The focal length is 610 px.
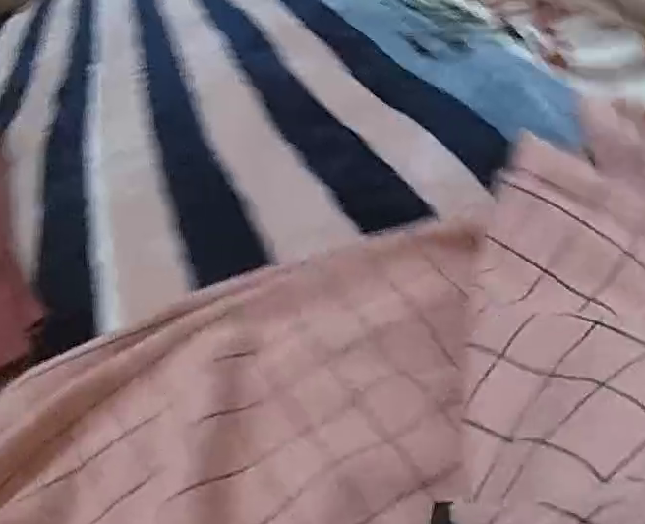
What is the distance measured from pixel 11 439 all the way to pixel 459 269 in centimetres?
15.0

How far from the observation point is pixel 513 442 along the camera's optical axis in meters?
0.120

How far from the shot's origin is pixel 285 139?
12.29 inches

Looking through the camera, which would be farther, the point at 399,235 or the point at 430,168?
the point at 430,168

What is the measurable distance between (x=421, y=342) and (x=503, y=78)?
227mm

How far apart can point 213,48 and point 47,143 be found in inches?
5.87

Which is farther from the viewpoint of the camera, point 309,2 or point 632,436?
point 309,2

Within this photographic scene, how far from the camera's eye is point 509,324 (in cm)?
15.5

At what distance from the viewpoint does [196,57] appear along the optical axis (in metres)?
0.441

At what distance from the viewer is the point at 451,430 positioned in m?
0.149

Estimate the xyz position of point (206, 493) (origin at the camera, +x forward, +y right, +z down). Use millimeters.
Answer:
(147, -32, 57)

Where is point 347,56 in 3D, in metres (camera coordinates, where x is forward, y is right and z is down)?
(0.394, 0.011, -0.139)

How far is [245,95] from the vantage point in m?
0.365

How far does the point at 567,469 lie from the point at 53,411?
0.141 meters

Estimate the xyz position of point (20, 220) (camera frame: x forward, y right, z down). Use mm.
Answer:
(299, -166, -28)

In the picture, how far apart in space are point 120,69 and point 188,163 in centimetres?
21.1

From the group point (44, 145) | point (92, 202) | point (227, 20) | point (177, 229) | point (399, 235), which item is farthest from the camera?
point (227, 20)

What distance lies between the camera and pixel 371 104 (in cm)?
33.1

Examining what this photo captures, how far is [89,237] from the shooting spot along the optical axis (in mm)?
274

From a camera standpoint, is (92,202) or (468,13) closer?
(92,202)

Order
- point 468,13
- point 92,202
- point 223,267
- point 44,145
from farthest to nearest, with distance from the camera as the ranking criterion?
point 468,13
point 44,145
point 92,202
point 223,267

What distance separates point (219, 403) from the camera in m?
0.168

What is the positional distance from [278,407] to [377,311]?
0.145 feet
